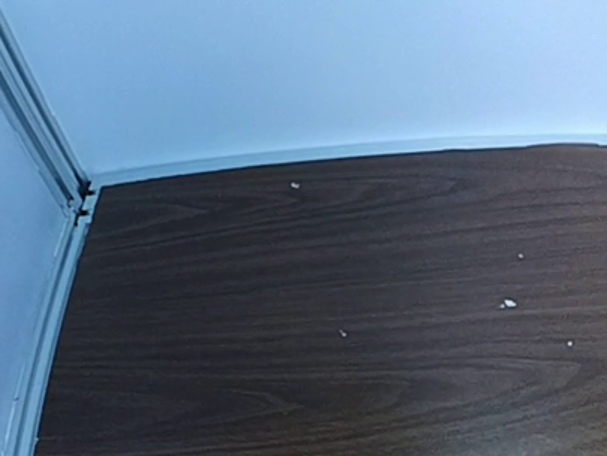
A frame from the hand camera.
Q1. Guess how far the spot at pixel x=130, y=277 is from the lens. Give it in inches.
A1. 16.2in

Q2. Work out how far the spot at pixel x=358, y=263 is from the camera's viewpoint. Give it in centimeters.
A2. 39.2cm

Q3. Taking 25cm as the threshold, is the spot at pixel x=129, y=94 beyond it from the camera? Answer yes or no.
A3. yes

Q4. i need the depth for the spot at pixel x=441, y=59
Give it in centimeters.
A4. 43.0cm

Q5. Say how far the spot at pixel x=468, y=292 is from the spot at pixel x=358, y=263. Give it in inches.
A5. 3.5in

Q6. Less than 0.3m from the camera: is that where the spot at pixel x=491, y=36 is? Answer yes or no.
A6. no

